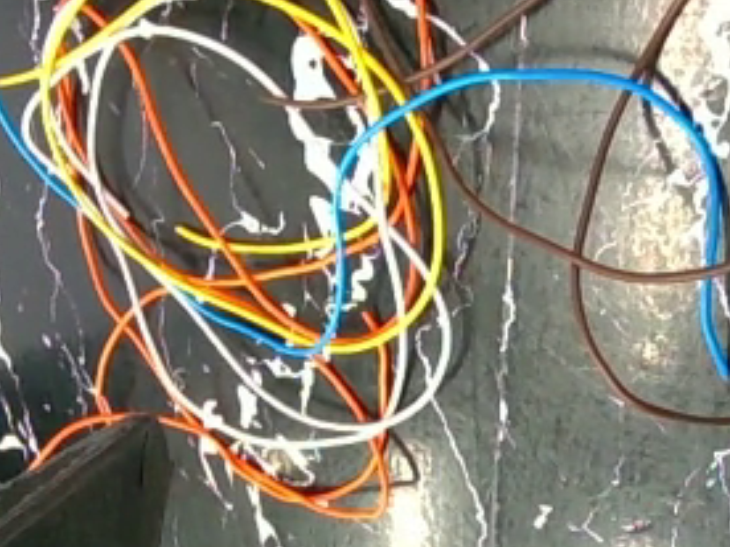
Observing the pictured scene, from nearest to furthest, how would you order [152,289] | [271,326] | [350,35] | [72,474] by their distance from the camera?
1. [72,474]
2. [350,35]
3. [271,326]
4. [152,289]

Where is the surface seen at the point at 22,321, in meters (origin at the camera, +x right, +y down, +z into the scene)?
(-0.118, 0.017, 0.373)

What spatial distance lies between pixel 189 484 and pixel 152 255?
83 millimetres

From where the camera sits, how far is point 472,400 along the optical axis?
0.26 meters

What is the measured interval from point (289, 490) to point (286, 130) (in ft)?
0.37

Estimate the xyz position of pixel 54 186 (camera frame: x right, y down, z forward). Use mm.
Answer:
(-94, -26, 327)

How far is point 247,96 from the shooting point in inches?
10.56

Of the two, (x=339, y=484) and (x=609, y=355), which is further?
(x=339, y=484)

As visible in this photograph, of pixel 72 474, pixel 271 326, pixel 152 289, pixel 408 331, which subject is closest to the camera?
pixel 72 474

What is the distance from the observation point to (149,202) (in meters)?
0.31

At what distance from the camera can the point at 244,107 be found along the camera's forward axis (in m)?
0.27

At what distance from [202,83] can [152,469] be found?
0.15 meters

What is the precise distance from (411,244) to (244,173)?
0.06m

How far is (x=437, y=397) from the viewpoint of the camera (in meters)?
0.26

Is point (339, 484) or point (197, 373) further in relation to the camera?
point (197, 373)

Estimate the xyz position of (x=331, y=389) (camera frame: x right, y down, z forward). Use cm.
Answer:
(-0.9, 3.2, 28.7)

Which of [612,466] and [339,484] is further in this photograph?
[339,484]

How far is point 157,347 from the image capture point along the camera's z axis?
0.33m

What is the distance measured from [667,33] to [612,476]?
0.10 meters

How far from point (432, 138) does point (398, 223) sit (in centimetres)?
2.5

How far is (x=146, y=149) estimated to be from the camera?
0.30 metres

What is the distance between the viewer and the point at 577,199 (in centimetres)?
21.8

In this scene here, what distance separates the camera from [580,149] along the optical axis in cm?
21.4
